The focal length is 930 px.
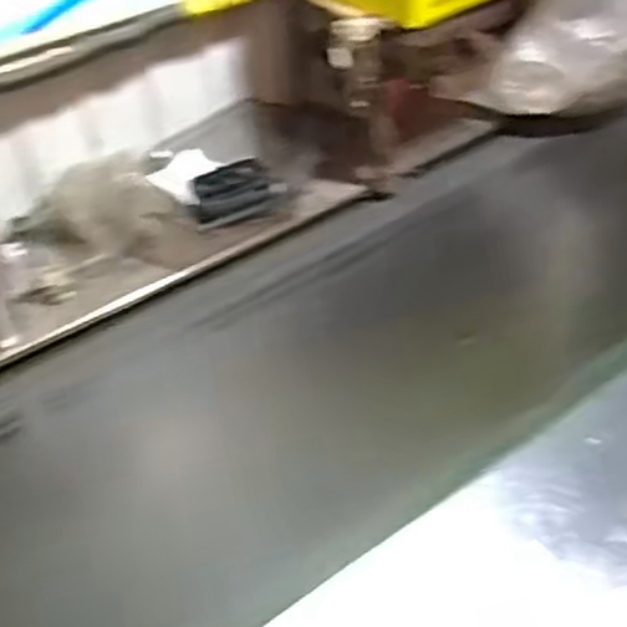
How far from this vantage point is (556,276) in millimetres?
1664

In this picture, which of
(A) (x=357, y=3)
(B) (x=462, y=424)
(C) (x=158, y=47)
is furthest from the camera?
(B) (x=462, y=424)

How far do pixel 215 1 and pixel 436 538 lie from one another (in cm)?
76.7

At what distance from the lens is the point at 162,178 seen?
51.51 inches

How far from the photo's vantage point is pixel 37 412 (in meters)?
1.197

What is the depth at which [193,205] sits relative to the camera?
1267 mm

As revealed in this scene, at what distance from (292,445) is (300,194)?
0.845 meters

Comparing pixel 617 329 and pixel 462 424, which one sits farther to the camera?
pixel 462 424

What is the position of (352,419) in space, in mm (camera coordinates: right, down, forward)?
(80, 221, 1961)

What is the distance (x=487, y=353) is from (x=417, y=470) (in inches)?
11.73

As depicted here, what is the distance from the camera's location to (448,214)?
1.666 metres

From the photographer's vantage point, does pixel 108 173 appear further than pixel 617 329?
No

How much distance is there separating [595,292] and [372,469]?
60.3cm

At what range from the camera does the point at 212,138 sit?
134.7 cm

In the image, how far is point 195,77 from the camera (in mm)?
1287

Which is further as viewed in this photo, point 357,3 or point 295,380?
point 295,380

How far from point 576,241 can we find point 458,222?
202 mm

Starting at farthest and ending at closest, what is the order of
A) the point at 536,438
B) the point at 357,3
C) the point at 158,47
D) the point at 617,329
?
the point at 617,329 → the point at 158,47 → the point at 357,3 → the point at 536,438

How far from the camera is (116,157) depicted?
130.5cm

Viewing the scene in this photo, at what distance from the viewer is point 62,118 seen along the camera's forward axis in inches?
49.56

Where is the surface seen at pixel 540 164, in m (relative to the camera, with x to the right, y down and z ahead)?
(0.365, -0.241, 1.524)

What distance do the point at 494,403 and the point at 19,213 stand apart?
98.7cm

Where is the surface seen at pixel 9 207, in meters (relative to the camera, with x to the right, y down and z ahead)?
(-0.424, -0.148, 1.262)
